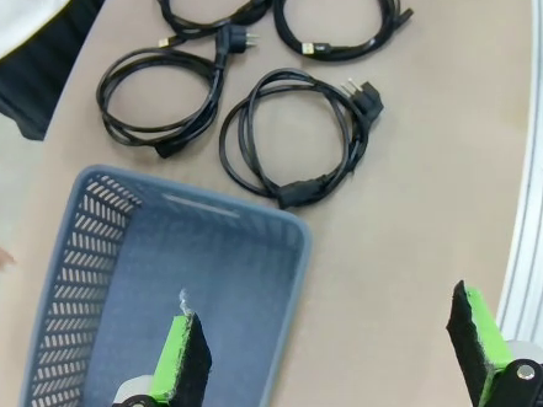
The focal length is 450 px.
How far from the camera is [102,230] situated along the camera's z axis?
1.478ft

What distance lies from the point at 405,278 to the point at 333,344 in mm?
108

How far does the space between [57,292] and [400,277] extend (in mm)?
358

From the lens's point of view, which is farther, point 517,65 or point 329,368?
point 517,65

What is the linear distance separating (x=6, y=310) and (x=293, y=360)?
0.375 m

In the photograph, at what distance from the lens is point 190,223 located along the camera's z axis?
1.648 ft

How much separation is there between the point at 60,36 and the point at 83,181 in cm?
33.4

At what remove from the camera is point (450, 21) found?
532 millimetres

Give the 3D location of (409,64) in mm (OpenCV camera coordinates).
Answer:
(173, -174, 523)

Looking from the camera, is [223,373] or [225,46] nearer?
[223,373]

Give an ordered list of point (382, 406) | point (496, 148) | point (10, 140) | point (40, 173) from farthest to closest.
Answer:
point (10, 140) > point (40, 173) > point (496, 148) > point (382, 406)

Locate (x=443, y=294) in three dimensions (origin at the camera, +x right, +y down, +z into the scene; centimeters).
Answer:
(19.3, 10.1, 46.8)

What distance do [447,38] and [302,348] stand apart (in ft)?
1.398

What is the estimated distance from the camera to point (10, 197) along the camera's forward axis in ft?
4.937

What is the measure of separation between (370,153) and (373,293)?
159 mm

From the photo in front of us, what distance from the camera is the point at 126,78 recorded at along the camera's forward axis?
1.803 feet

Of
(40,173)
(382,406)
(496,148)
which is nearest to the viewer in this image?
(382,406)

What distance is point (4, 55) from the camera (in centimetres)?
52.2

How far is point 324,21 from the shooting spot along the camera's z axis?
1.781 ft

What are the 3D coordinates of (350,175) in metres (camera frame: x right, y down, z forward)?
(0.089, -0.032, 0.501)

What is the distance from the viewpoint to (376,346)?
46.3 cm

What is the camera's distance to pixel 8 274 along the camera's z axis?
51.3 centimetres
